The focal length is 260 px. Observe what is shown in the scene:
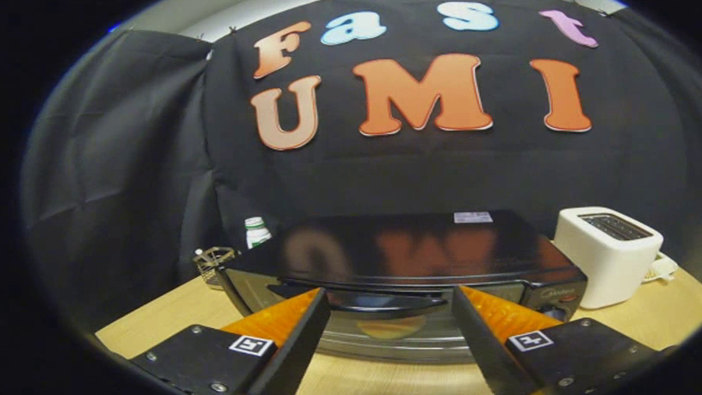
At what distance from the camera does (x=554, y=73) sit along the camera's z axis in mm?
497

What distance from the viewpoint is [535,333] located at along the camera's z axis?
0.214 feet

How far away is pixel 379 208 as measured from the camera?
32.11 inches

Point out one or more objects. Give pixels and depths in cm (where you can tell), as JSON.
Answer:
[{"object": "wire rack", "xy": [213, 260]}, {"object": "light wooden table", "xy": [382, 393], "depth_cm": 22.5}, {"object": "black toaster oven", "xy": [421, 248], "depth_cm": 26.8}, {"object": "green label", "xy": [255, 231], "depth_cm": 54.2}, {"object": "white pop-up toaster", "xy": [608, 253]}]

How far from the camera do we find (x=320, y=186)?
870 mm

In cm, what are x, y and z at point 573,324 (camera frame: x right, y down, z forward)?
(8.9, 6.1, 6.1)

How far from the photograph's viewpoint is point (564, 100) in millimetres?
510

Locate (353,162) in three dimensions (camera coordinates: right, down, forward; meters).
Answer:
(0.006, -0.127, 0.804)

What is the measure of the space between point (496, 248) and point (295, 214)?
0.794 meters

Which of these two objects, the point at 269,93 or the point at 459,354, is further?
the point at 269,93

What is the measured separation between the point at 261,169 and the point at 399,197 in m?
0.540

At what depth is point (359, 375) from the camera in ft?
0.847

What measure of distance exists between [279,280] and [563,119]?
83.6 centimetres

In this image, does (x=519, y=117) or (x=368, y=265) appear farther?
(x=519, y=117)

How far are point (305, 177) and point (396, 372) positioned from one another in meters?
0.745

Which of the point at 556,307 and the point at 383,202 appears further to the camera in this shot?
the point at 383,202

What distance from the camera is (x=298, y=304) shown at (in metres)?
0.134

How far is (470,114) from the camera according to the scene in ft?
2.091
